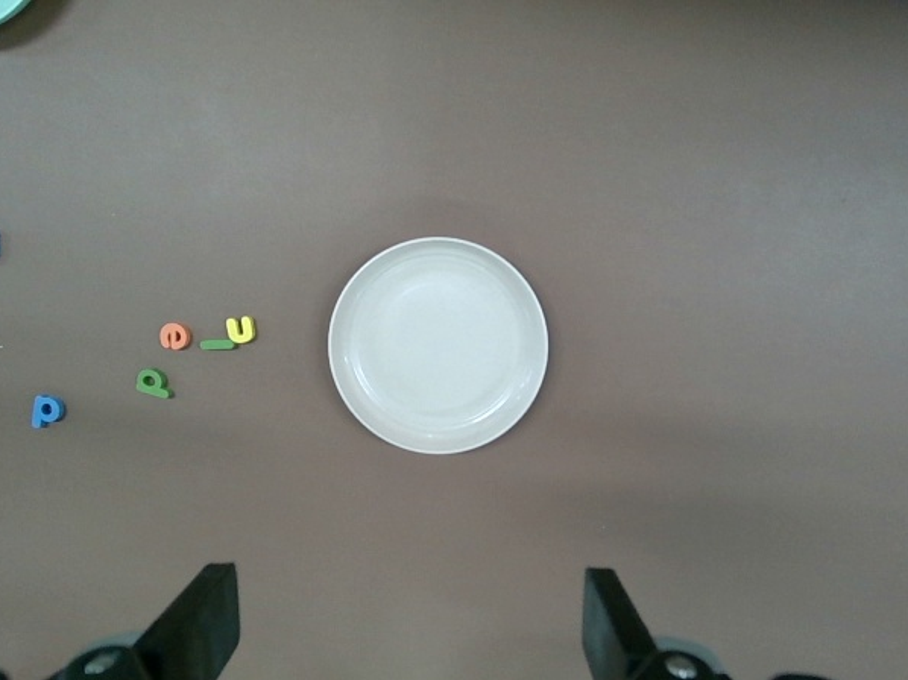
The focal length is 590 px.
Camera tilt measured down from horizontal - 82°
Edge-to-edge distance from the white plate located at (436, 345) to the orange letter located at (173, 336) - 13 cm
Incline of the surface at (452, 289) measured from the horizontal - 2°
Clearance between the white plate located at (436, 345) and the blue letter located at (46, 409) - 27 cm
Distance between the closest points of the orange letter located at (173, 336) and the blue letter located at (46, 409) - 12 cm
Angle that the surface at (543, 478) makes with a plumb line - 90°
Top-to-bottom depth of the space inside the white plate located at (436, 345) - 2 cm
